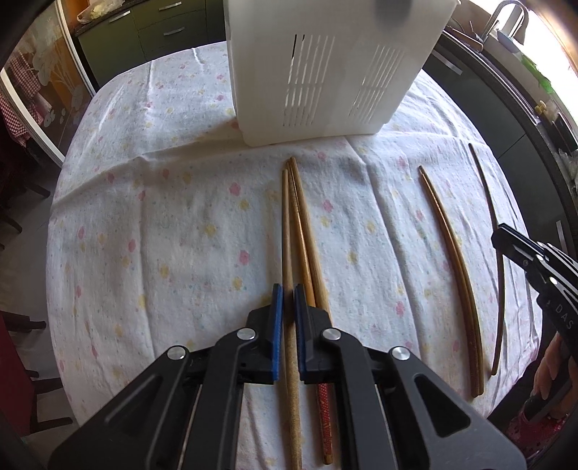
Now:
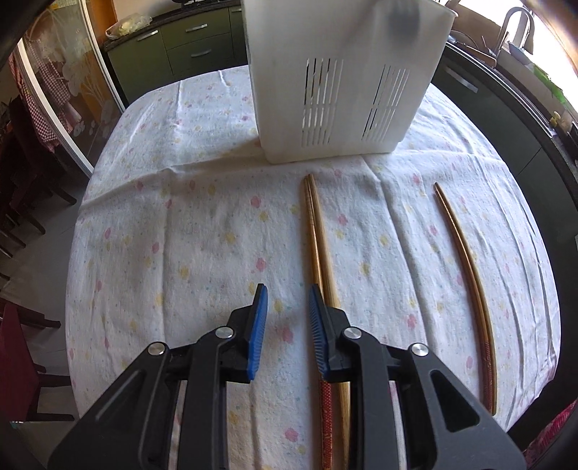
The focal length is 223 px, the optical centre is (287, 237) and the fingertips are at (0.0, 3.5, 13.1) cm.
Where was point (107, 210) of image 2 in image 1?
[79, 208]
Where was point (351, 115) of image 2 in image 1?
[337, 95]
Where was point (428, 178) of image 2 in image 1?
[414, 161]
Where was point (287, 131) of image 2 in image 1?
[267, 112]
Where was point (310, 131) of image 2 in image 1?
[293, 111]
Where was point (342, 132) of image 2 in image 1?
[326, 113]
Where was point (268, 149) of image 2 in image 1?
[246, 131]
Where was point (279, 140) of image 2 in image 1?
[258, 122]
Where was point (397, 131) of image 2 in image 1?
[384, 112]
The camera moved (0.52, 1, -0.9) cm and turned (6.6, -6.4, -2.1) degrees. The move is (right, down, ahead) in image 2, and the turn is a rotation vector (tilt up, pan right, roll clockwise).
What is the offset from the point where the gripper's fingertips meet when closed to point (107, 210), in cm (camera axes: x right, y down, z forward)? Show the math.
Same point in image 1: (79, 208)
Lens distortion: too large to triangulate
Depth by eye ~ 16.8 cm
Right of the camera ~ -17.9 cm
Down from the camera ~ -2.6 cm
Offset = (right, down, depth) - fingertips = (-17.9, -2.6, 16.8) - (0.0, 3.5, 13.1) = (-17.9, -6.1, 3.7) cm
Would closing now pinch that exact spot? no
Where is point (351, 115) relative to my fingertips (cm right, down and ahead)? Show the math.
Same point in image 1: (337, 95)
Lens distortion: significant, but it mostly cancels in the depth
Corrected for the turn = (337, 95) rotated by (-6.6, 6.4, 2.1) degrees = (364, 127)
Disparity in x = 364 - 351 = 13 px
Pixels from centre = 364 - 287 = 77 px
Depth = (focal length * move right - pixels from centre * move ahead) / disparity = (223 * 0.52 - 77 * (-0.9)) / 13 = (115.96 - (-69.3)) / 13 = 185.26 / 13 = 14.3 cm
Right of the camera ~ 4.7 cm
Down from the camera ~ -9.1 cm
Offset = (right, down, depth) - fingertips = (4.7, -9.1, 14.3) - (0.0, 3.5, 13.1) = (4.7, -12.6, 1.2) cm
Would closing now pinch that exact spot? no
